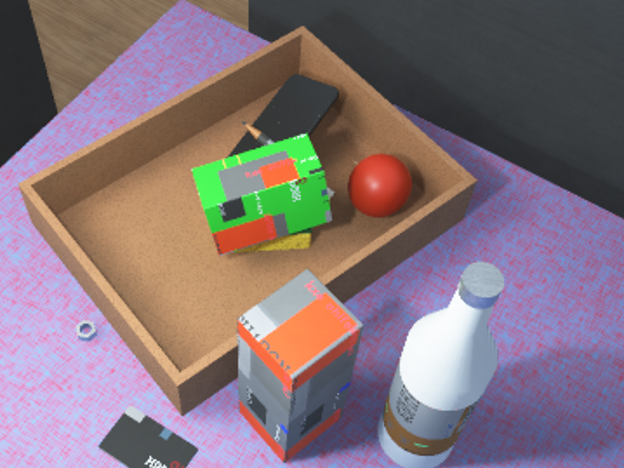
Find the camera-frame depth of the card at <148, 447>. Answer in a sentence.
Looking through the camera, the card at <148, 447> is about 0.870 metres away.
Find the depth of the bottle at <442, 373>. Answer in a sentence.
Looking through the camera, the bottle at <442, 373> is about 0.715 metres away.
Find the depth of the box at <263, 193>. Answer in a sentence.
Looking through the camera, the box at <263, 193> is about 0.901 metres away.
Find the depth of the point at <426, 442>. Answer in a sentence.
Looking through the camera, the point at <426, 442> is about 0.816 metres away.
